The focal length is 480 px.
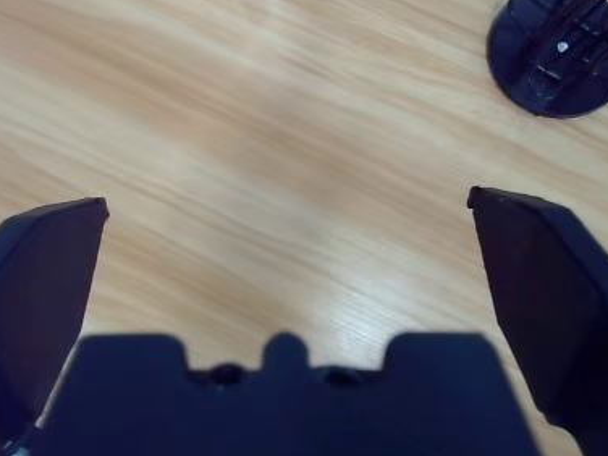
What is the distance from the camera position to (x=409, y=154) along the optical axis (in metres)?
0.385

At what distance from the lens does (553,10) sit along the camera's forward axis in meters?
0.383

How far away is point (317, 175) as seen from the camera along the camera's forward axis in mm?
383

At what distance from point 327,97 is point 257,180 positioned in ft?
0.288

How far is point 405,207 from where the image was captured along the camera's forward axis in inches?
14.98

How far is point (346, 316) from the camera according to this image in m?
0.372

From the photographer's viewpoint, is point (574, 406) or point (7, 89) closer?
point (574, 406)

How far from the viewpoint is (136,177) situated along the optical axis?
1.258 feet

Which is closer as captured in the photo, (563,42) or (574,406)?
(574,406)

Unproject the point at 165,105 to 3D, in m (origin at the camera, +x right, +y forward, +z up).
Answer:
(-0.113, 0.389, 0.100)

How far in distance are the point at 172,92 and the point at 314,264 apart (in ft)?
0.597

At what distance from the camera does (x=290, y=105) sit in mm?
389

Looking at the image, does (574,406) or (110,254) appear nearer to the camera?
(574,406)

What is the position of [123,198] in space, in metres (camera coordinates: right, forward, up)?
(-0.145, 0.382, 0.024)

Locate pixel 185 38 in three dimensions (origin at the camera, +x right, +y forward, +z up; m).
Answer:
(-0.099, 0.395, 0.158)

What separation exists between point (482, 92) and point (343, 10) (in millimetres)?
132

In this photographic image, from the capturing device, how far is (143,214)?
0.380 m

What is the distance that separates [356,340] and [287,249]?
0.288 ft

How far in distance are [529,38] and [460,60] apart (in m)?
0.055

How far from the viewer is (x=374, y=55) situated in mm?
393

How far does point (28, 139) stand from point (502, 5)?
404mm
